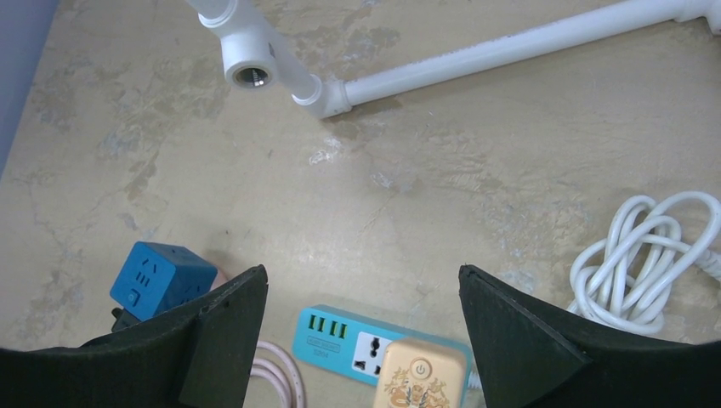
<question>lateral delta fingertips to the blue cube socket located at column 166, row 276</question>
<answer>Best guess: 18.0 cm left.</answer>
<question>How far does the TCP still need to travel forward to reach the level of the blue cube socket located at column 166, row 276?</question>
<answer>Approx. 10.2 cm.</answer>
